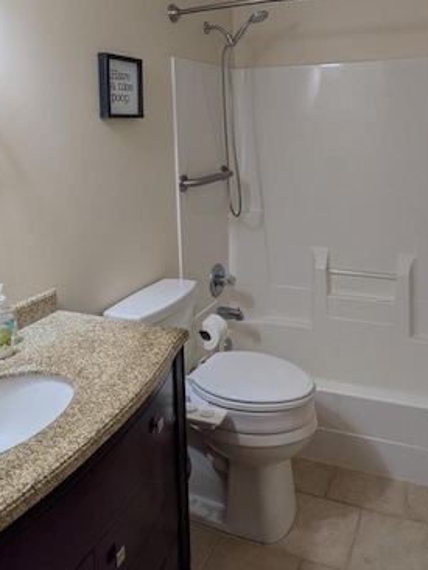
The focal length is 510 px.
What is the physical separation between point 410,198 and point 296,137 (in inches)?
24.8

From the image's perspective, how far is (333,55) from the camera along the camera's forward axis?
230 centimetres

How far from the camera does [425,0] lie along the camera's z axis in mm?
2035

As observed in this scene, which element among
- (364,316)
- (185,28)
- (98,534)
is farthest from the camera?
(364,316)

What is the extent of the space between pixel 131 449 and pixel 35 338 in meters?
0.42

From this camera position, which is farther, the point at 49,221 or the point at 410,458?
the point at 410,458

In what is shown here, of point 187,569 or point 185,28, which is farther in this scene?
point 185,28

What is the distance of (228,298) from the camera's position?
2758mm

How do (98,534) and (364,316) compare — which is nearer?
(98,534)

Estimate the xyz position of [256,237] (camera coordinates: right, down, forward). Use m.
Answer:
(0.23, -0.28, 2.72)

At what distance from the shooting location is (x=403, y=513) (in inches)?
82.8

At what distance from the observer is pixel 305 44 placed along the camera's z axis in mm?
2340

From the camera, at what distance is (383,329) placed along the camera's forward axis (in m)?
2.53

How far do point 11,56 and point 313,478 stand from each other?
1946 millimetres

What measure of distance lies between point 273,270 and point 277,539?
1174 millimetres

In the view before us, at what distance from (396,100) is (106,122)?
1.36 m

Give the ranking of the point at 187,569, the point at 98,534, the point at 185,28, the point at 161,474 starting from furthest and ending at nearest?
the point at 185,28, the point at 187,569, the point at 161,474, the point at 98,534

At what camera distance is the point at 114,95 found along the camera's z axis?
1680 millimetres

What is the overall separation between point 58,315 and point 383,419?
1382 mm

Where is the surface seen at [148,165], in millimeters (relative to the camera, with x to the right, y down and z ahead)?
(-251, -484, 1972)

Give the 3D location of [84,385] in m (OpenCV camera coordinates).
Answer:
(-0.27, 0.19, 1.22)

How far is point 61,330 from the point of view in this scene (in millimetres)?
1505

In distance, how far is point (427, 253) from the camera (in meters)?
2.37
